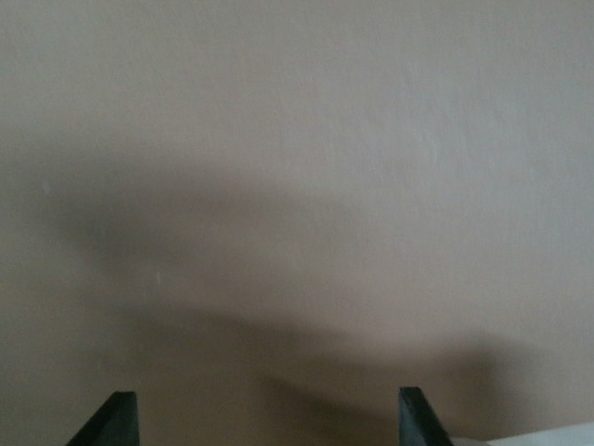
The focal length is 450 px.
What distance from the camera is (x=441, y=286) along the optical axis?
0.207 m

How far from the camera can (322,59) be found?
0.193 meters

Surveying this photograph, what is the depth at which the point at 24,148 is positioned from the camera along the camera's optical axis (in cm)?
19.6

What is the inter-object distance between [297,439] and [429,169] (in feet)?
0.473

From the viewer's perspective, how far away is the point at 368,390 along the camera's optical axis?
21.4cm

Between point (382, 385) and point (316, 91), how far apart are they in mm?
141

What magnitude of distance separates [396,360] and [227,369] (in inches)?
3.17

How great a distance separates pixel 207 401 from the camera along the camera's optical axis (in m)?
0.214

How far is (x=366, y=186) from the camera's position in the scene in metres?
0.200

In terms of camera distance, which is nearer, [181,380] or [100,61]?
[100,61]

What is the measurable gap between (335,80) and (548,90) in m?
0.094

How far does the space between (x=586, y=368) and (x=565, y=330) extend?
0.075 feet

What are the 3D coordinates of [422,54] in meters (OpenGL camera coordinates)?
(0.054, 0.072, -0.193)

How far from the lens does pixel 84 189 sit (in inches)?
7.84

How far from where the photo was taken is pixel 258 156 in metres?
0.198

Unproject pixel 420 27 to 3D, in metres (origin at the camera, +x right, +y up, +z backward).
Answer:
(0.053, 0.084, -0.191)

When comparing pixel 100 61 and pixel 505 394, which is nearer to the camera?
pixel 100 61

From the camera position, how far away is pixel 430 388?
0.214 metres

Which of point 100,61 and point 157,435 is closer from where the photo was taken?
point 100,61

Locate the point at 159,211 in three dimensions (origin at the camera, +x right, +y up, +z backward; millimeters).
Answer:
(-62, 5, -201)

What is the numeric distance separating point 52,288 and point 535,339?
22.9 cm
